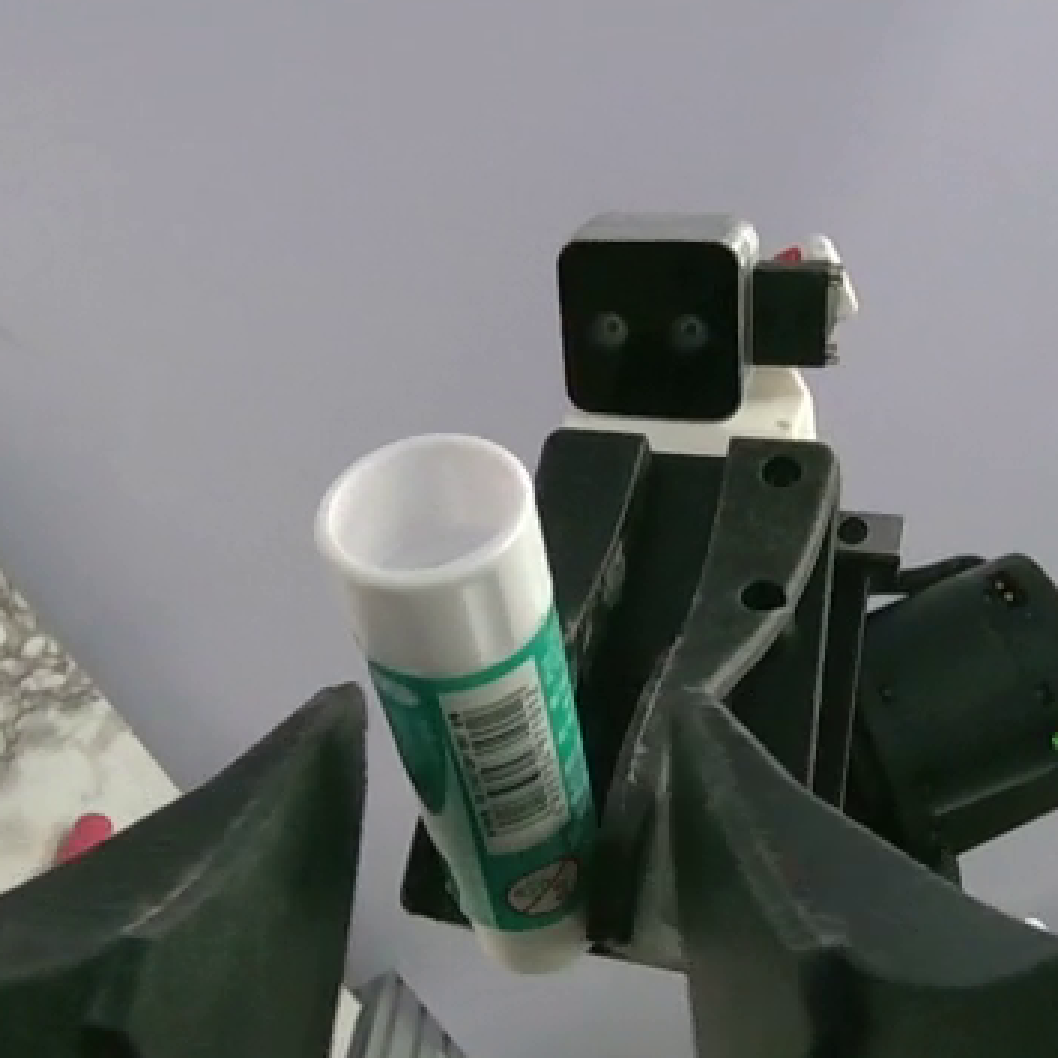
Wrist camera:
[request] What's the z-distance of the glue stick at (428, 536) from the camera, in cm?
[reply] 10.6 cm
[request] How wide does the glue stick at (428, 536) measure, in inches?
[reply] 0.7 in
